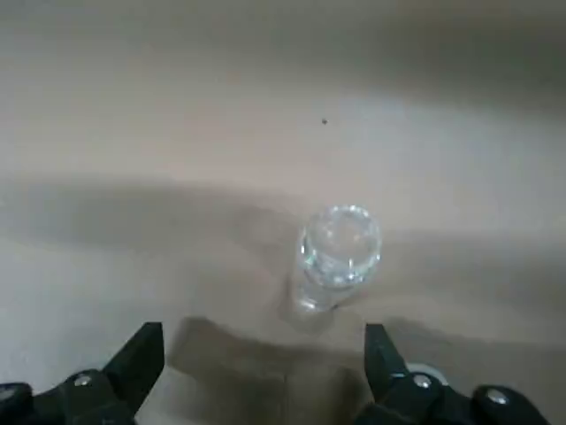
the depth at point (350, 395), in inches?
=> Approx. 5.9 inches
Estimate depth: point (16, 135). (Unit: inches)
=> Approx. 7.7 inches
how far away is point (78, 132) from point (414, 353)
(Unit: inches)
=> Approx. 8.4 inches
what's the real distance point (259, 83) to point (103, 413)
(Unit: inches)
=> Approx. 7.3 inches
